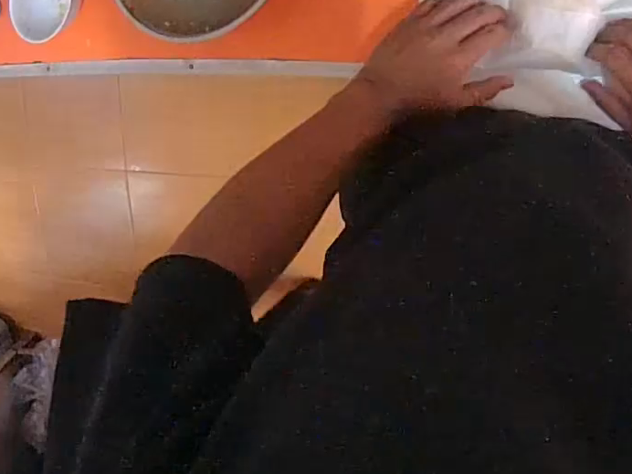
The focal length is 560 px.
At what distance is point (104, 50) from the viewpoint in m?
0.590

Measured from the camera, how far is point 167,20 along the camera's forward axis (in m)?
0.516

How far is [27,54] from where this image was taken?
62.1cm

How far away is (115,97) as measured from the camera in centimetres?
149.1

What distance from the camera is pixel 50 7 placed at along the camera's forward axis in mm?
560

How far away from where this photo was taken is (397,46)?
18.10 inches

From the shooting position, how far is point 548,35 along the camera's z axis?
434 millimetres

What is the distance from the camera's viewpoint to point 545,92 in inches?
19.15

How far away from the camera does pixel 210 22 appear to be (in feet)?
1.712
